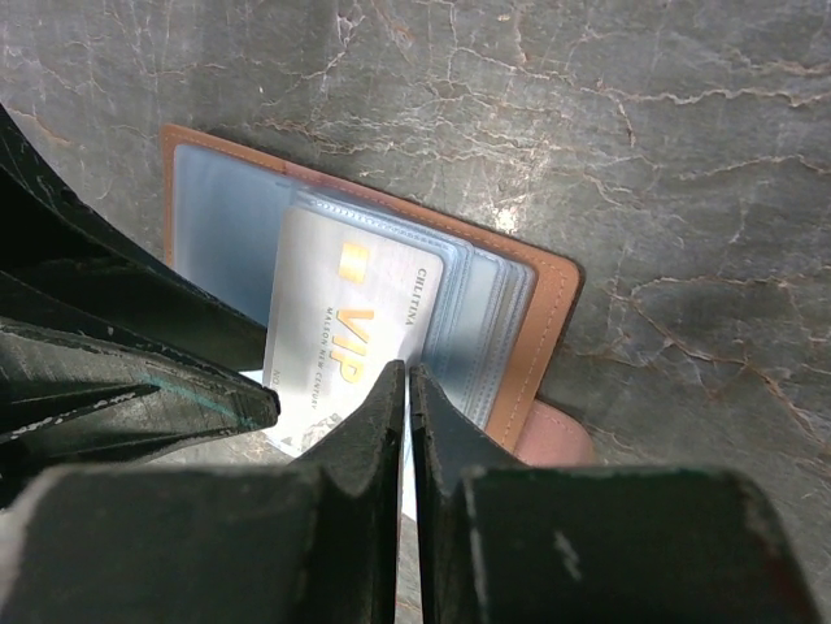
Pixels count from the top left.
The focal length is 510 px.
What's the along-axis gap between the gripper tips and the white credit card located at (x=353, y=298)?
The white credit card located at (x=353, y=298) is 24 millimeters ahead.
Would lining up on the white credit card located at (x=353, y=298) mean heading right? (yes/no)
No.
